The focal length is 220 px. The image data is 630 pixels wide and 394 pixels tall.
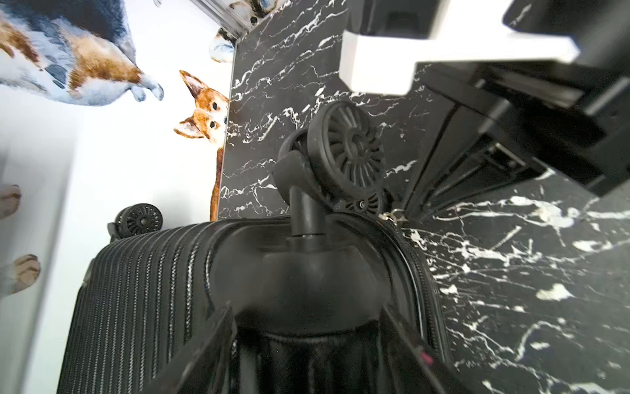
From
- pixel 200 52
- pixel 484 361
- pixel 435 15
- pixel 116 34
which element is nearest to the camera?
pixel 435 15

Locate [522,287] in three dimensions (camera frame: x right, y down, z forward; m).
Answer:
(0.182, 0.076, 0.188)

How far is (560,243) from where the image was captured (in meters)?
0.179

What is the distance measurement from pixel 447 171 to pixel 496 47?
6.3cm

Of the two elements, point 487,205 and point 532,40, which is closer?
point 532,40

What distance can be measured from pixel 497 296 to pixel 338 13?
0.412 meters

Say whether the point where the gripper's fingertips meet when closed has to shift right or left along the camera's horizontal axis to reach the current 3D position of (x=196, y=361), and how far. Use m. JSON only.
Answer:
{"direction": "left", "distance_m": 0.033}

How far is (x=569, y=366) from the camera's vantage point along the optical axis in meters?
0.166

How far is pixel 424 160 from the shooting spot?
14.8 centimetres

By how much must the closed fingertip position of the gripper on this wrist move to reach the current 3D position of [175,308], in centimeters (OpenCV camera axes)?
(-7.8, 1.3, 3.3)

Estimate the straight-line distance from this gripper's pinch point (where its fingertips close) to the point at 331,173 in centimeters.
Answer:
5.9

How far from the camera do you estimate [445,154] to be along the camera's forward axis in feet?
0.432

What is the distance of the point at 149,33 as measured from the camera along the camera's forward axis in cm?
44.1

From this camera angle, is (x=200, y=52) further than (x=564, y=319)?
Yes

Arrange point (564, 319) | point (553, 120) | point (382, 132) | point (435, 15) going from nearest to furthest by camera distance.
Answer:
1. point (435, 15)
2. point (553, 120)
3. point (564, 319)
4. point (382, 132)

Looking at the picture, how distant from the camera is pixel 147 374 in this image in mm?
137

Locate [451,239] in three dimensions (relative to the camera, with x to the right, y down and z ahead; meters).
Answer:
(0.143, 0.045, 0.222)

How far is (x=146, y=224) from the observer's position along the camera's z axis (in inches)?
14.12

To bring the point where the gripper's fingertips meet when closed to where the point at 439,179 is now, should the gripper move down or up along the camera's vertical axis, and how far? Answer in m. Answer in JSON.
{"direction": "up", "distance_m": 0.058}

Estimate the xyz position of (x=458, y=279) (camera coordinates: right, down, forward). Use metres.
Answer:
(0.145, 0.079, 0.214)

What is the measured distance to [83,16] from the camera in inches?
14.37

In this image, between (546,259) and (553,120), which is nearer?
(553,120)

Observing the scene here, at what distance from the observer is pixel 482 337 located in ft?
0.649

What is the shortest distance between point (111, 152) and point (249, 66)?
31.1 centimetres

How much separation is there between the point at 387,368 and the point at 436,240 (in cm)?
17.6

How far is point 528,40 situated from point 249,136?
1.403 ft

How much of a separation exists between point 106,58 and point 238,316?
0.512m
